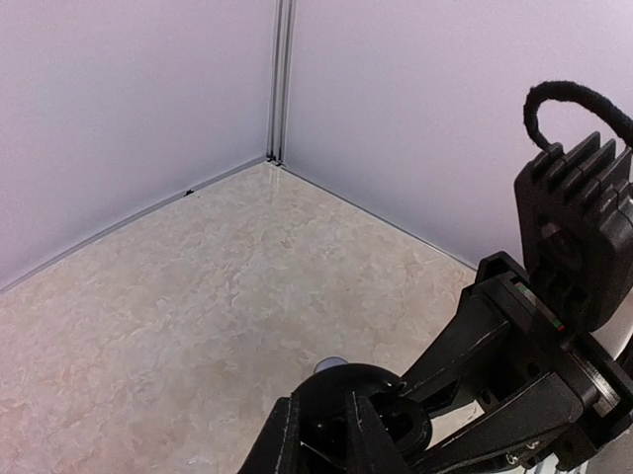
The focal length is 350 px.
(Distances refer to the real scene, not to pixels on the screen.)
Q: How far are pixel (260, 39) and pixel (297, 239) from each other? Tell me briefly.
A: Just about 16.9 in.
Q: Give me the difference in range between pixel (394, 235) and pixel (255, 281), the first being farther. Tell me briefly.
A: Looks like 4.8 in.
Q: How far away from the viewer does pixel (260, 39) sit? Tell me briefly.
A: Roughly 25.2 in.
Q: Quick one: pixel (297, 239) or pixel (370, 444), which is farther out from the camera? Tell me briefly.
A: My answer is pixel (297, 239).
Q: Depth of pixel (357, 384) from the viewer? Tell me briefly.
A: The depth is 4.1 in.
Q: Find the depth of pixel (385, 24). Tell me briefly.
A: 20.9 in.
